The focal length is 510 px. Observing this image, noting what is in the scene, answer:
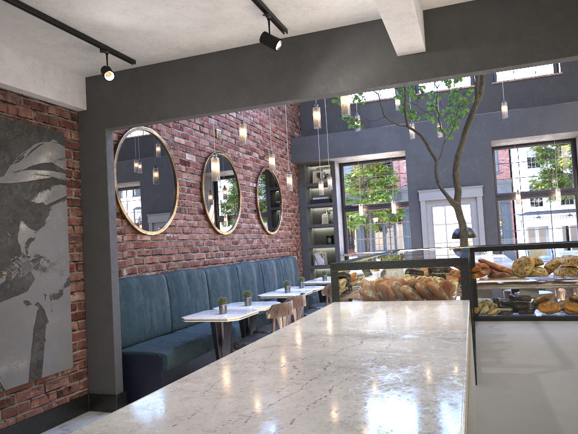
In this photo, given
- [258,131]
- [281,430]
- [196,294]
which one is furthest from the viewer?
[258,131]

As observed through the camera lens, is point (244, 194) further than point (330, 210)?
No

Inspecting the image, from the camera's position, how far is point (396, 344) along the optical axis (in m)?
1.13

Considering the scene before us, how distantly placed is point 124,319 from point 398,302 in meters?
3.60

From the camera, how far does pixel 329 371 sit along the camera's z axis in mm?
929

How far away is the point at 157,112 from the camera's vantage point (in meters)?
4.41

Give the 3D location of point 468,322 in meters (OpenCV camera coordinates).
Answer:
(0.48, 0.28, 1.36)

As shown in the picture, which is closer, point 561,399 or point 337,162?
point 561,399

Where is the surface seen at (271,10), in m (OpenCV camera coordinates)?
(-0.12, -1.43, 3.54)

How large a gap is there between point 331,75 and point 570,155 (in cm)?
724

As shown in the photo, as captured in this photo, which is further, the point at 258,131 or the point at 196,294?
the point at 258,131

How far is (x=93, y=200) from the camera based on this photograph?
15.1ft

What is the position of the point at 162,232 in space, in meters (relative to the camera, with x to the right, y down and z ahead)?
(-1.44, 0.17, 5.85)

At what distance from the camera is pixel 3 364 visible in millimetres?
3728

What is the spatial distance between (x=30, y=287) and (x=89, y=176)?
1.13m

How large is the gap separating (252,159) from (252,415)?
25.8 feet

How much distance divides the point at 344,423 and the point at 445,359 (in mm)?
384

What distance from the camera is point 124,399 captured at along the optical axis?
453 centimetres

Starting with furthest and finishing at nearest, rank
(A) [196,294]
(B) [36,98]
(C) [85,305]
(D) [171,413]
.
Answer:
(A) [196,294] > (C) [85,305] > (B) [36,98] > (D) [171,413]

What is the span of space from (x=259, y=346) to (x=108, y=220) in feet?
12.1

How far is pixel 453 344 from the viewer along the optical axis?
109cm

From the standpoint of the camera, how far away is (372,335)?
125cm

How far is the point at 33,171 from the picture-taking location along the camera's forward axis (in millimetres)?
4116
